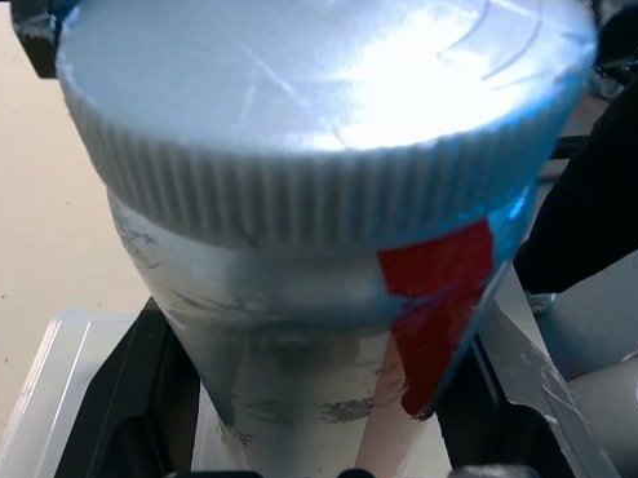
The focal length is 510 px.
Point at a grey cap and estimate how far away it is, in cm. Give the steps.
Location: (265, 103)
Endpoints: (69, 104), (572, 104)
Span in pixels = 572 - 69 = 503 px
Real span ~ 5.1 cm
Distance = focal length * real span / span in pixels = 510 * 5.1 / 503 = 5.2 cm
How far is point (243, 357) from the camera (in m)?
0.07
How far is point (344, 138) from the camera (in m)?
0.04
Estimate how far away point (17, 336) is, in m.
0.24
